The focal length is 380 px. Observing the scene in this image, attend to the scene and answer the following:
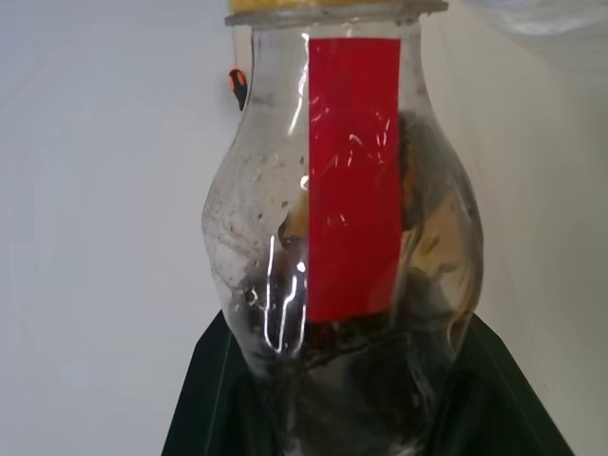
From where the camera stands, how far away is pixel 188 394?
62mm

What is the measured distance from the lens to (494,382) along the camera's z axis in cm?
6.5

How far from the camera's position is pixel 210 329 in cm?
7.4

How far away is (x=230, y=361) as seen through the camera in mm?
65

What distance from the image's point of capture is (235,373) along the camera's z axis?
2.50 inches
